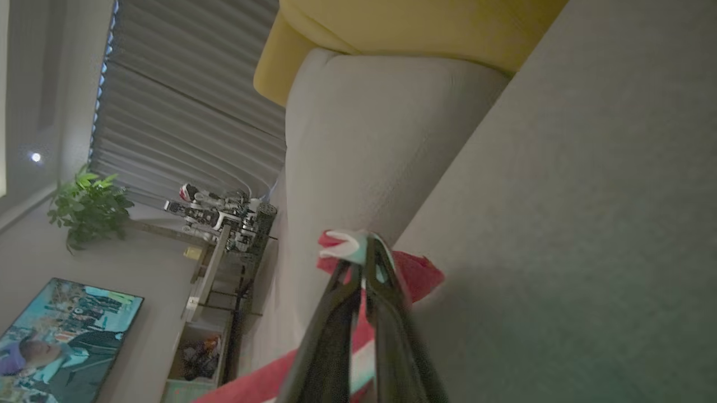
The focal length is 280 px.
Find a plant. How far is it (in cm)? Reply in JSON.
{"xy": [87, 204], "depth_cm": 264.7}
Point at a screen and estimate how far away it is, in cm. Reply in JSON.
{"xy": [62, 336], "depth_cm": 189.6}
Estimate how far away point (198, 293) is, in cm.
207.9
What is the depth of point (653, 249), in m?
0.12
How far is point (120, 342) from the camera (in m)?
2.04
